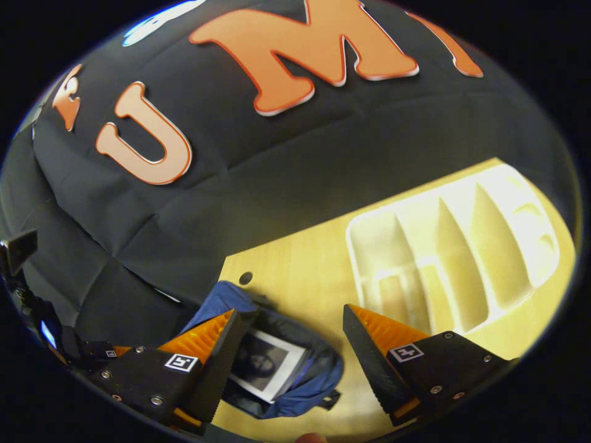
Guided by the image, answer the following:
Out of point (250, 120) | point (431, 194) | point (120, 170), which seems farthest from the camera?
point (120, 170)

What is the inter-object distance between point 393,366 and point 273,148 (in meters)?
0.411

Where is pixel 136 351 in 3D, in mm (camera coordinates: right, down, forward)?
(-74, 68, 52)

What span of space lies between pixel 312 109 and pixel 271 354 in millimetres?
499

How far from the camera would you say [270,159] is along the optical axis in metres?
0.404

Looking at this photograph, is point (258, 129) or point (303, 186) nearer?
point (258, 129)

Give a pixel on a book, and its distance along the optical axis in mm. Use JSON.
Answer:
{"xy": [266, 363], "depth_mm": 265}

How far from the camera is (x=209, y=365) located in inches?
2.51

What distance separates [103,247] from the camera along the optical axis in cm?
50.3

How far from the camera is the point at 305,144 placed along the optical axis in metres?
0.380

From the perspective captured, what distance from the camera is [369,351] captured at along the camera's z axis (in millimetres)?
80

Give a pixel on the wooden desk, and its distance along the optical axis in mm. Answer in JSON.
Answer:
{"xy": [311, 270], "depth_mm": 483}

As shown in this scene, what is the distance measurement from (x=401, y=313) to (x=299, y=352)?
20.4cm

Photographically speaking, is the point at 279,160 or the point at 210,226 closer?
the point at 279,160

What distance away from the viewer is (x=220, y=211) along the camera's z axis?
511mm

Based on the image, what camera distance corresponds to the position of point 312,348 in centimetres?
28.1

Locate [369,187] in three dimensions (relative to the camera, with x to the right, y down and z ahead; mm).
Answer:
(187, -99, 484)

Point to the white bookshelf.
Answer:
(454, 252)

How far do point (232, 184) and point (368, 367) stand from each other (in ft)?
1.490

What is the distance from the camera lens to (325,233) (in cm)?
55.0
